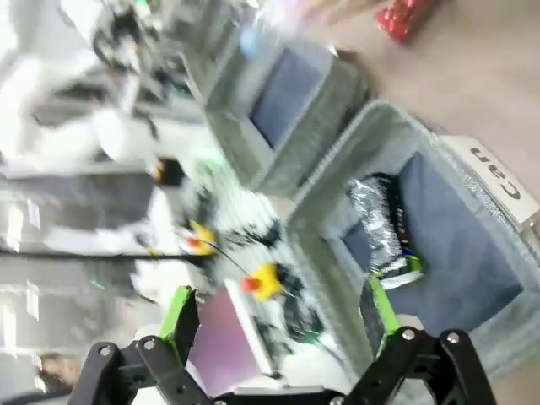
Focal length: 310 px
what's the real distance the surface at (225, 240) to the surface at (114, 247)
Approximately 81.0 cm.

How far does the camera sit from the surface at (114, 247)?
Approximately 143.0 cm.

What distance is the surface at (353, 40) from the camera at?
Approximately 41.1 cm.

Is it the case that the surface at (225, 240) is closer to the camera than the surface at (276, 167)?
No.

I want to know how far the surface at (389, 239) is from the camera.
Approximately 32.0 cm.

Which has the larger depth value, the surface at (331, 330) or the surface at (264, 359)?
The surface at (264, 359).

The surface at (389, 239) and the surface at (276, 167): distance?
Approximately 16.7 cm.

